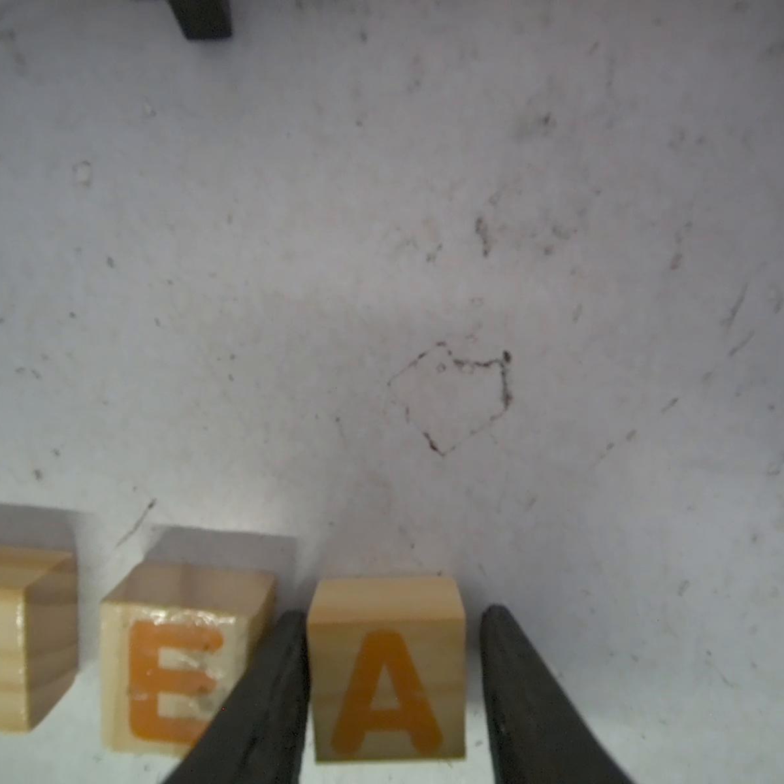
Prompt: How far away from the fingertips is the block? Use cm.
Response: 1.1 cm

